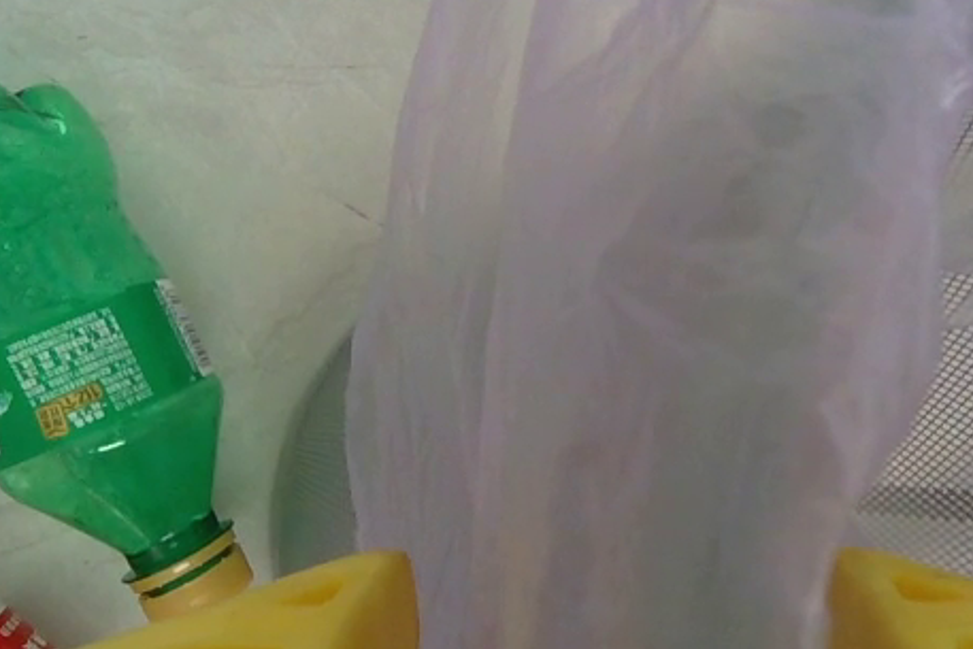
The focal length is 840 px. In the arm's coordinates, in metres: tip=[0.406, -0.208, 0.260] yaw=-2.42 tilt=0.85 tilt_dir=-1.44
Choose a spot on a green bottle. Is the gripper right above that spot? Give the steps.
Green bottle: at (77, 381)
Spot straight below the gripper: (247, 508)
Gap right in the image ≈ -0.054 m
Gap up in the image ≈ 0.036 m
Image right, in the arm's axes = (cos(yaw), sin(yaw)) = (cos(-2.42), sin(-2.42)) = (-0.751, -0.661)
Image up, in the arm's axes = (-sin(yaw), cos(yaw)) = (0.661, -0.751)
Move = gap right × image right + gap up × image up = -0.054 × (-0.751, -0.661) + 0.036 × (0.661, -0.751) = (0.064, 0.009) m
New position = tip + move = (0.406, -0.208) + (0.064, 0.009) = (0.470, -0.199) m
Distance to move = √(0.064² + 0.009²) = 0.065 m
Lined up (within 0.02 m)? 0.065 ≥ 0.02, so no
